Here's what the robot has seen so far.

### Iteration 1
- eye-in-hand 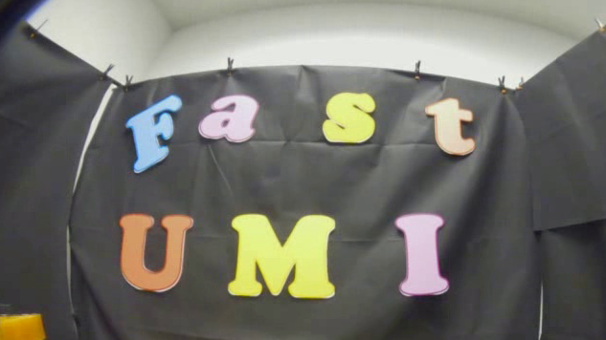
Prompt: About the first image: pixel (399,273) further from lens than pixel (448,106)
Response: No


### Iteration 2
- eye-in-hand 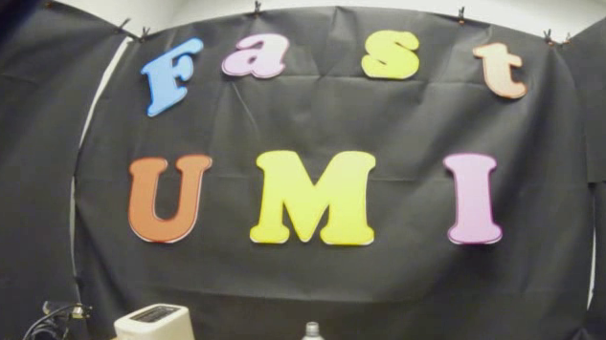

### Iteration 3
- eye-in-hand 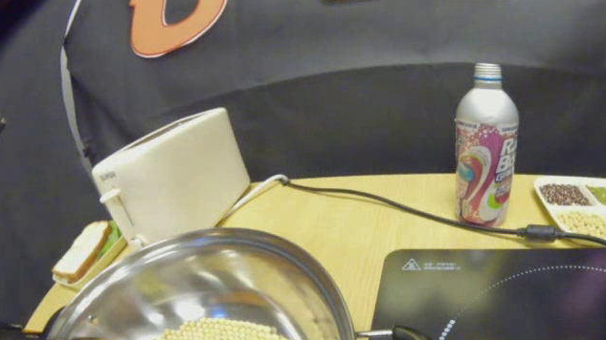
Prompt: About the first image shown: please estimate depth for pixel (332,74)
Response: 135.9 centimeters

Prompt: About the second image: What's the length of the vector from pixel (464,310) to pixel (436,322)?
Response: 8.7 centimeters

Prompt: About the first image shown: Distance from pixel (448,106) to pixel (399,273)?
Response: 82.9 centimeters

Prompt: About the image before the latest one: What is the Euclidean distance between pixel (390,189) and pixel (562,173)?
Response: 58.8 centimeters

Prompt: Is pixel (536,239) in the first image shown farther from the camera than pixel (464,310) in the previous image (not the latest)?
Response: Yes

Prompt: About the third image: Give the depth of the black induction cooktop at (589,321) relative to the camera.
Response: 10.2 centimeters

